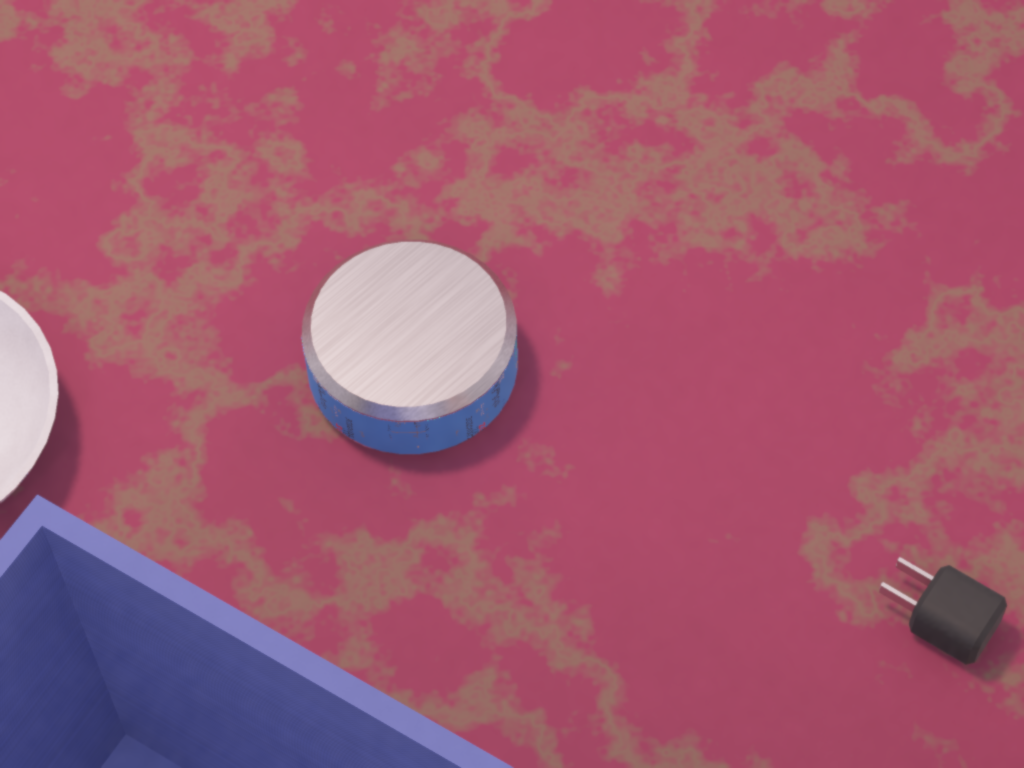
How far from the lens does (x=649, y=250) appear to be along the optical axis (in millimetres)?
973

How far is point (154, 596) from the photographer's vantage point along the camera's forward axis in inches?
27.99

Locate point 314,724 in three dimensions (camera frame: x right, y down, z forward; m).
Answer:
(-0.061, 0.106, 0.722)

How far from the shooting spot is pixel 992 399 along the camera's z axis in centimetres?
93.4

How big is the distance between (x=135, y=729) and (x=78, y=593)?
11.1cm

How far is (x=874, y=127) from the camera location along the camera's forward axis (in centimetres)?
100.5

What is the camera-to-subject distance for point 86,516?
91.2 cm

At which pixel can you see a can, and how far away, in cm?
(410, 346), 90.9 cm

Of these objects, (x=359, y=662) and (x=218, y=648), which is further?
(x=359, y=662)

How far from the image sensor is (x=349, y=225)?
3.221 ft

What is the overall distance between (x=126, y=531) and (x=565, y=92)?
0.28 metres

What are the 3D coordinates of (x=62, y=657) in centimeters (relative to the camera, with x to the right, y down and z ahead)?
(-15.0, 9.1, 77.8)

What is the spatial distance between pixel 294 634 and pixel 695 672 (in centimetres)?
15.3

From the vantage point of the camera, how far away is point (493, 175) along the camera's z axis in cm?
99.4

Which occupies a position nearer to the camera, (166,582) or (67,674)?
(166,582)

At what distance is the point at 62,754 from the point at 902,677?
31.0 centimetres

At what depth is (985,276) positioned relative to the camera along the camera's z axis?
96.4cm

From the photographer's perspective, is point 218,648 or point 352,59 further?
point 352,59
